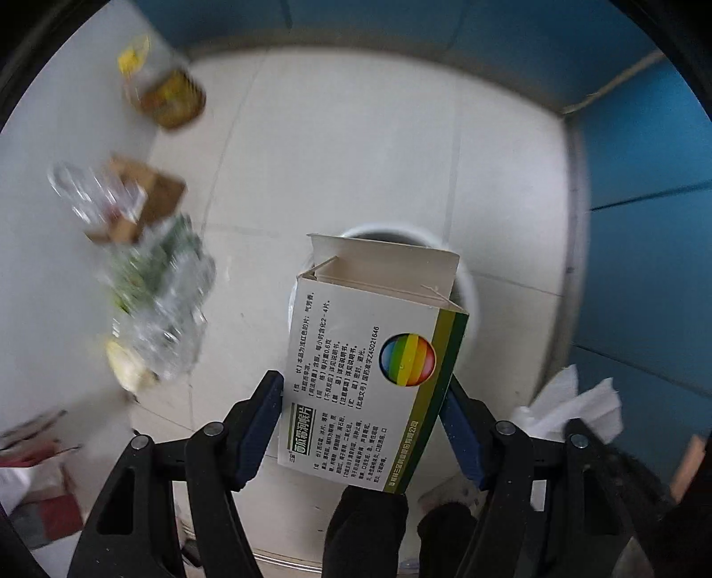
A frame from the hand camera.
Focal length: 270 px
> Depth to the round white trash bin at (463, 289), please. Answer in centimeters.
34.0cm
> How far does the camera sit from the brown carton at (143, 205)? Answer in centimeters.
44.9cm
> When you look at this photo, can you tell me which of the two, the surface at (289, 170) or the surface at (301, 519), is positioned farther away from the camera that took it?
The surface at (301, 519)
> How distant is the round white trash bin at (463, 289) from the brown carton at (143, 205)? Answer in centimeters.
66.7cm
